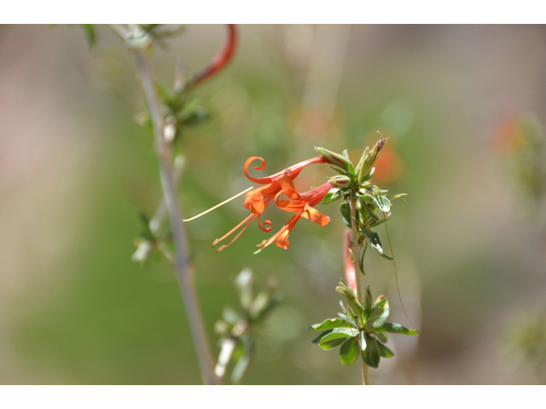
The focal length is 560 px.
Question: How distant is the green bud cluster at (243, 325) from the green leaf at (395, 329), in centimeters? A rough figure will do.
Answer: 9 centimeters

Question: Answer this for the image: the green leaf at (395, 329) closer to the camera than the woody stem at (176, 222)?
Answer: yes

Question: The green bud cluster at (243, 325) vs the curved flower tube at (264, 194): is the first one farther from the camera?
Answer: yes

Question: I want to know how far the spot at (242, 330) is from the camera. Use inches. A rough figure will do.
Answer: 9 inches

